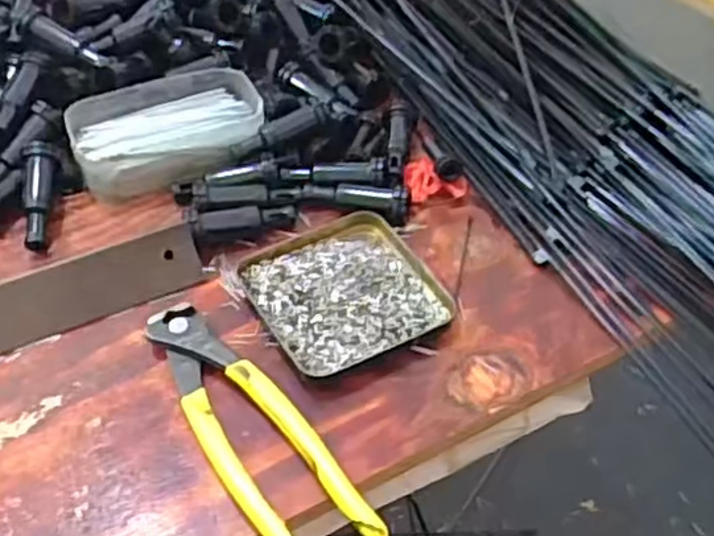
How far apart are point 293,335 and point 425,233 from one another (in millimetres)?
115

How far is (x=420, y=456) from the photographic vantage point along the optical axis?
39.9 cm

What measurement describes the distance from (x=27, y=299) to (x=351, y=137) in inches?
8.92

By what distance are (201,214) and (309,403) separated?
0.438 feet

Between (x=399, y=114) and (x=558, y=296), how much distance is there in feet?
0.547

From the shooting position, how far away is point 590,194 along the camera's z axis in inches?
19.87

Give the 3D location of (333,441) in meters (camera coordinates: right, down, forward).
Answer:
(-0.012, 0.086, 0.402)

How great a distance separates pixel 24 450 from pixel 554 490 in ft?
2.985

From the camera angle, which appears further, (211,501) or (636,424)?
(636,424)

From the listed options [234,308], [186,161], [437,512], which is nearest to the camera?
[234,308]

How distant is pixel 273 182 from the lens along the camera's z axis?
0.504 meters

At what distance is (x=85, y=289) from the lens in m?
0.444

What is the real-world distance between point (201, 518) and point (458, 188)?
257 millimetres

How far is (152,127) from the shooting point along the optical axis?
0.529 m

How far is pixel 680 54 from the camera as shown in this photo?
55.1cm

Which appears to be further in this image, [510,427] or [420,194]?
[420,194]

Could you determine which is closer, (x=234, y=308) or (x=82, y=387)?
(x=82, y=387)

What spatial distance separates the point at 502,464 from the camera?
1161 mm

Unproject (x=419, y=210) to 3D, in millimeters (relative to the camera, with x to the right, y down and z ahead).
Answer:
(38, -35, 508)

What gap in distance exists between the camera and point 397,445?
39.7 centimetres

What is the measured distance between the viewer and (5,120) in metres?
0.509

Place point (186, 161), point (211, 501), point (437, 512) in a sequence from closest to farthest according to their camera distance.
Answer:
1. point (211, 501)
2. point (186, 161)
3. point (437, 512)

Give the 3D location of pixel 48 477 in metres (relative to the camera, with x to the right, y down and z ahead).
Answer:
(-0.146, 0.099, 0.380)
